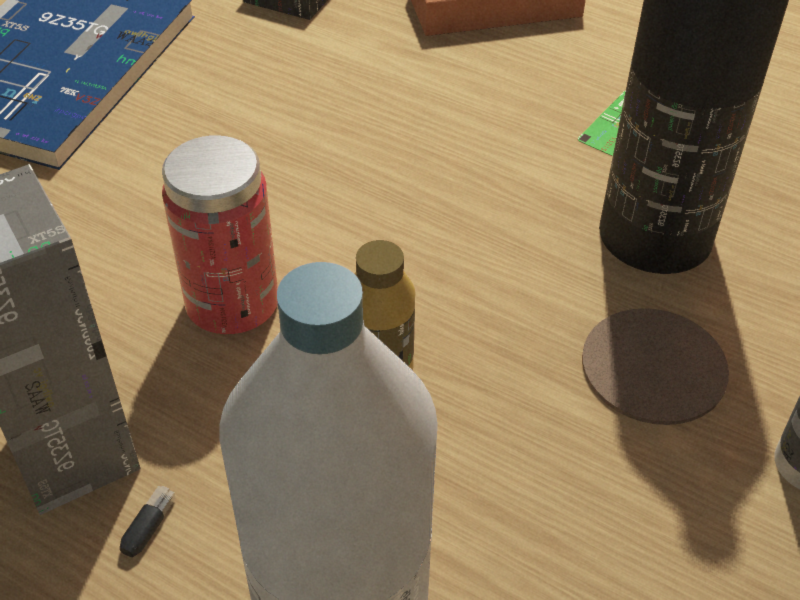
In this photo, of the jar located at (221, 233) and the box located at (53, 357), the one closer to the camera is the box.
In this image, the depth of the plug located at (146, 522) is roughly 66.3 cm.
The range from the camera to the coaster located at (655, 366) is 75.7 cm.
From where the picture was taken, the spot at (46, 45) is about 97.8 cm away.
